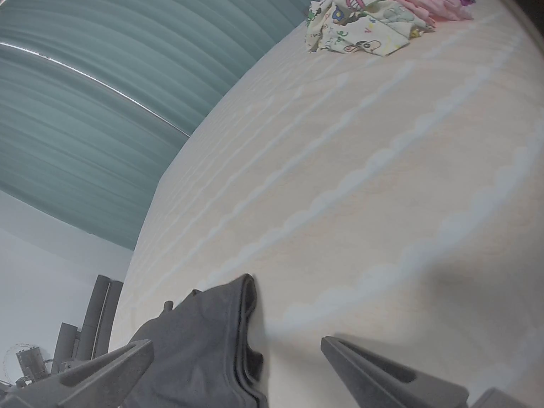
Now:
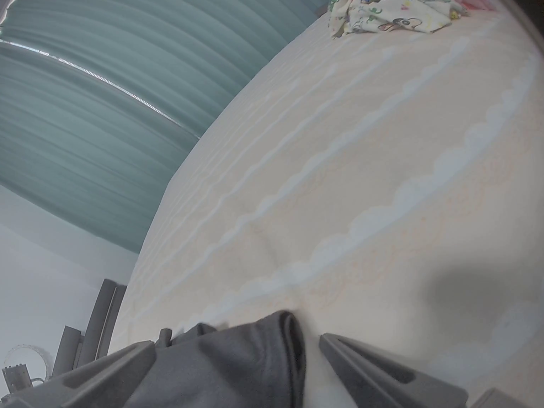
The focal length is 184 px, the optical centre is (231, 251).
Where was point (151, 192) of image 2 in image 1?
[143, 189]
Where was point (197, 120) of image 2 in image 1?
[187, 119]
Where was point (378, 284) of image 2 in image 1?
[293, 256]
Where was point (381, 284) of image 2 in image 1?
[295, 256]
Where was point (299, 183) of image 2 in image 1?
[261, 193]
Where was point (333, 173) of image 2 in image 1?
[281, 188]
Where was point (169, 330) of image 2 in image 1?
[171, 302]
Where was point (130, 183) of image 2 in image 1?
[122, 181]
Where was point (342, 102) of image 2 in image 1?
[299, 127]
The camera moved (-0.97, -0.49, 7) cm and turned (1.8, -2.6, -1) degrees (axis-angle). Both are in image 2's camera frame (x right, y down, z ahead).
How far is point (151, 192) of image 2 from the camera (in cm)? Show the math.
Same point in image 1: (143, 189)
Lens distortion: too large to triangulate
Estimated depth: about 169.6 cm
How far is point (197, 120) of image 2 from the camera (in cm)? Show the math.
Same point in image 1: (187, 119)
Lens distortion: too large to triangulate
Estimated depth: about 123.2 cm
